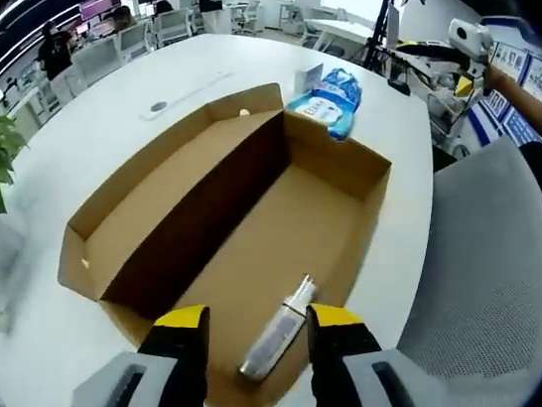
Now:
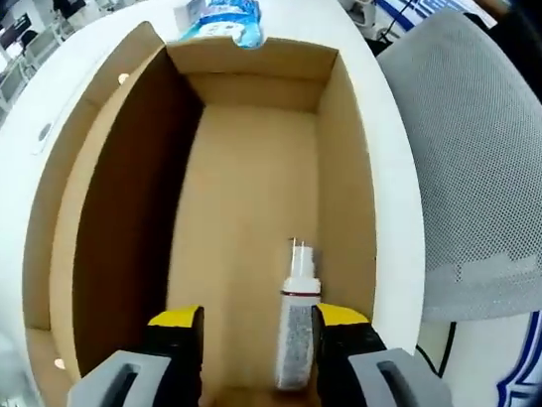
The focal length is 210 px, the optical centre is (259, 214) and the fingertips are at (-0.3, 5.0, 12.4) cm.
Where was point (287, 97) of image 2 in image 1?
[347, 182]
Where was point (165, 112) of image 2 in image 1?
[263, 156]
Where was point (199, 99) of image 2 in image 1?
[288, 156]
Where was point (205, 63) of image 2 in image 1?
[304, 135]
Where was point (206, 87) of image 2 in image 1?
[297, 150]
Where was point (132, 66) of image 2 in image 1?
[254, 109]
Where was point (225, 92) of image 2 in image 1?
[308, 160]
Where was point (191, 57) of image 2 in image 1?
[296, 127]
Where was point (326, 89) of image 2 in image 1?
[373, 188]
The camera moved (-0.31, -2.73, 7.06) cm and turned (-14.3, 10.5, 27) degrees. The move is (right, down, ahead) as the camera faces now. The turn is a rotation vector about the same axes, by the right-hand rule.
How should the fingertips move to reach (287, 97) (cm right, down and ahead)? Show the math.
Match in image 1: (347, 182)
Lens distortion: too large to triangulate
Depth ≈ 19.1 cm
Right of the camera ≈ 2.8 cm
Down from the camera ≈ -12.0 cm
Offset = (right, down, depth) - fingertips = (2.8, -12.0, 19.1) - (-0.3, 5.0, 12.4) = (3.1, -17.0, 6.7) cm
If I closed now, would that point be between the fingertips? no
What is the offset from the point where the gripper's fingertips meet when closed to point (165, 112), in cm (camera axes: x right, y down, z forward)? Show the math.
Match in image 1: (263, 156)
Lens distortion: too large to triangulate
Depth ≈ 15.5 cm
Right of the camera ≈ -8.3 cm
Down from the camera ≈ -8.9 cm
Offset = (right, down, depth) - fingertips = (-8.3, -8.9, 15.5) - (-0.3, 5.0, 12.4) = (-8.0, -13.9, 3.1) cm
If I closed now, would that point be between the fingertips? no
